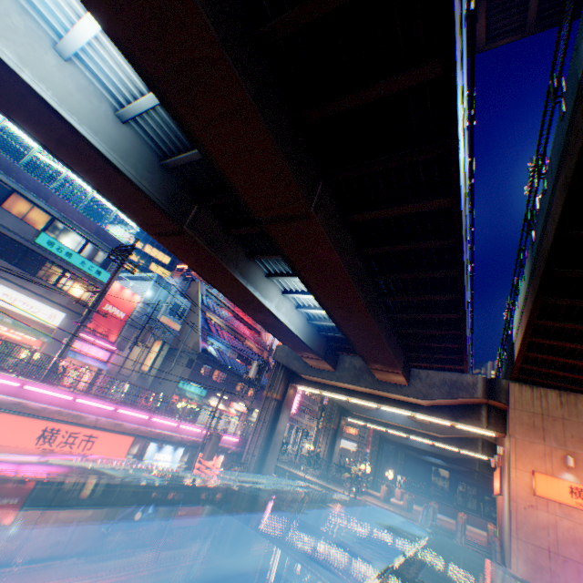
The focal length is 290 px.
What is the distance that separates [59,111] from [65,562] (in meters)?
19.4

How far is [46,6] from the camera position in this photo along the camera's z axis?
698 centimetres

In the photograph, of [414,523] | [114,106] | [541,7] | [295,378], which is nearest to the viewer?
[114,106]

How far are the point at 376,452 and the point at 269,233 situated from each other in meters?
53.4

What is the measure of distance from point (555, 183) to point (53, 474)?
73.3 ft

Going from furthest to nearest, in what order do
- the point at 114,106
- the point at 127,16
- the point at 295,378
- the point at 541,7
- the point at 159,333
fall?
the point at 159,333 → the point at 295,378 → the point at 541,7 → the point at 114,106 → the point at 127,16

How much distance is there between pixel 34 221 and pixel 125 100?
19345 mm

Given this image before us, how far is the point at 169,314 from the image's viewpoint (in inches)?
1294

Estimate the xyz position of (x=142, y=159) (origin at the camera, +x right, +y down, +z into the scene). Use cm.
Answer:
(-486, -430, 952)

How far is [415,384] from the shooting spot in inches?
777

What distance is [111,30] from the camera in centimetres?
539

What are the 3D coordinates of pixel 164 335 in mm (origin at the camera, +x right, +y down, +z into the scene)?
(-14086, 4897, 32312)

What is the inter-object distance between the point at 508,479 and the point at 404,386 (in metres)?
6.81

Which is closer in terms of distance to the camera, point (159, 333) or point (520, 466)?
point (520, 466)

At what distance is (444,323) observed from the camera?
14656mm

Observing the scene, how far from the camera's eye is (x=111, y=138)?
871 cm

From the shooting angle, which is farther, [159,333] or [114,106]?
[159,333]

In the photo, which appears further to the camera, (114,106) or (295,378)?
(295,378)

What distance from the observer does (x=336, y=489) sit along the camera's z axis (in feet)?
74.3

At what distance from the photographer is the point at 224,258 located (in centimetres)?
1270

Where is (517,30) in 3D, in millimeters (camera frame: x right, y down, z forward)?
(12298, -14178, 15836)

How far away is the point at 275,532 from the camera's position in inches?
222

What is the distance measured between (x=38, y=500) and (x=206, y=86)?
7.18 metres
